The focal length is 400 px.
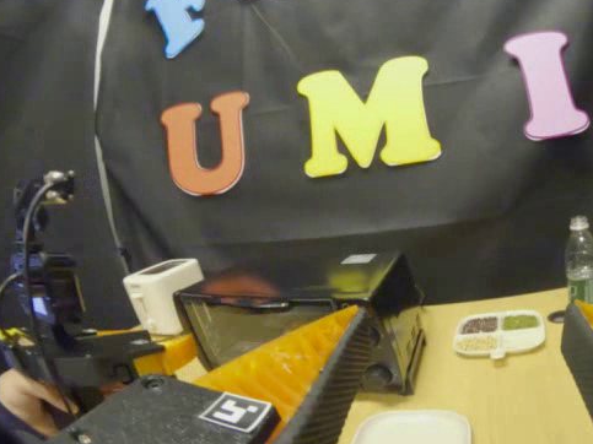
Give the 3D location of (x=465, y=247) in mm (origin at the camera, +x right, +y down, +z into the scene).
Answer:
(395, 75, 869)

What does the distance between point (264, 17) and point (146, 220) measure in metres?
0.824

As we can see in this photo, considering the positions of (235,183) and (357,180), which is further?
(235,183)

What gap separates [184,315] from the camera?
60.2cm

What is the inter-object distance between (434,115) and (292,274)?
54.9cm

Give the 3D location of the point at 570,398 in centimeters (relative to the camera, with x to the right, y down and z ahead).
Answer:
(31.5, 28.9, 37.8)

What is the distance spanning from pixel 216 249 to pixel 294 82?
1.930ft

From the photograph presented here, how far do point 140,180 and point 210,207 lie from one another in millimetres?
328

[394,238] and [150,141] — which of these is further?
[150,141]

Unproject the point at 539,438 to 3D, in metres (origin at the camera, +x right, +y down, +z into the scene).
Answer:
(0.237, 0.311, 0.334)

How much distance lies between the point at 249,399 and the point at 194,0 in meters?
1.358

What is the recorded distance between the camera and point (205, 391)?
0.312 feet

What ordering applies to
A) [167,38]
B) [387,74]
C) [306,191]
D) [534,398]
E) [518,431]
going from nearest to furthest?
[518,431] < [534,398] < [387,74] < [306,191] < [167,38]

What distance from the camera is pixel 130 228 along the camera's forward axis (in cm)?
136.9

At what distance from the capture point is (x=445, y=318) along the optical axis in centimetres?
75.0

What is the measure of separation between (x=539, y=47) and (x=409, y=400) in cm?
90.1

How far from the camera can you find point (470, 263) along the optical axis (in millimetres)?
869

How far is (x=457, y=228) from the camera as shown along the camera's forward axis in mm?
871

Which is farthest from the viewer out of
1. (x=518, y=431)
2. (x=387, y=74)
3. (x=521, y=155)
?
(x=387, y=74)

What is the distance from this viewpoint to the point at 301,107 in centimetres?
101.0

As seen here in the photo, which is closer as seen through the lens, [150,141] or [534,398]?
[534,398]

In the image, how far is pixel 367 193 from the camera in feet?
3.150

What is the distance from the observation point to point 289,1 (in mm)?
979
